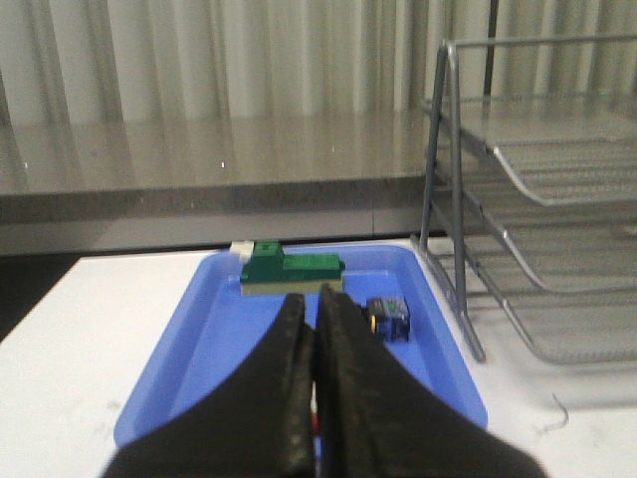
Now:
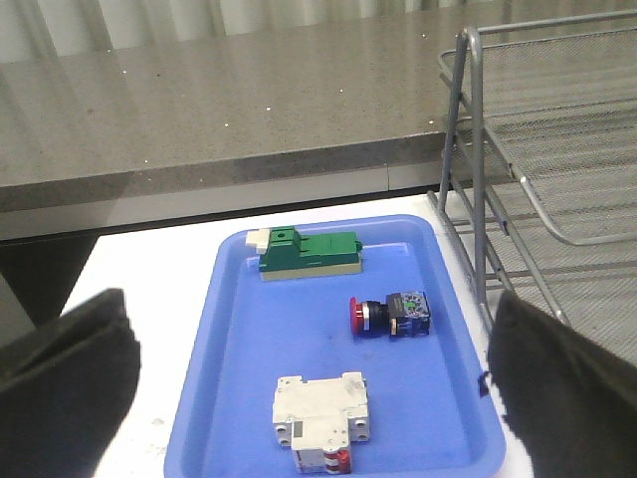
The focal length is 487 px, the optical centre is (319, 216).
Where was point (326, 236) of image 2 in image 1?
[310, 255]
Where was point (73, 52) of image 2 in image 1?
[85, 123]
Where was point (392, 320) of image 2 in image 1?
[372, 317]
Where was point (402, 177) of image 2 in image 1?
[387, 221]
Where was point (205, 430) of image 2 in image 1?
[165, 408]
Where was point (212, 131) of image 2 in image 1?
[208, 170]
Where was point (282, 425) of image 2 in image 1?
hidden
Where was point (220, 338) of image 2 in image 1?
[193, 333]
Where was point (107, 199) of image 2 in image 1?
[97, 219]
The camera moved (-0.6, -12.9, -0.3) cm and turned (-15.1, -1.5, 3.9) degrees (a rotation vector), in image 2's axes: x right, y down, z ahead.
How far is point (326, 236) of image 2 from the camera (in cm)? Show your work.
Same point in image 1: (310, 255)
Lens distortion: small
Without the rotation = (310, 255) rotated by (15.1, 1.5, -3.9) degrees = (321, 126)
Disparity in y = 126 − 236 = -110 px
Pixels from centre = 126 − 216 = -90 px
Depth = (focal length × move down − pixels from centre × move ahead) / disparity = (487 × (-12.9) − (-90) × (-0.3)) / (-110) = (-6282.3 − 27) / (-110) = -6309.3 / (-110) = 57.4 cm
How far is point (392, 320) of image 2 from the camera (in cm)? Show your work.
Same point in image 1: (372, 317)
Lens distortion: small
Without the rotation = (372, 317) rotated by (15.1, 1.5, -3.9) degrees = (386, 183)
Disparity in y = 183 − 320 = -137 px
Pixels from centre = 183 − 216 = -33 px
Depth = (focal length × move down − pixels from centre × move ahead) / disparity = (487 × (-12.9) − (-33) × (-0.3)) / (-137) = (-6282.3 − 9.9) / (-137) = -6292.2 / (-137) = 45.9 cm
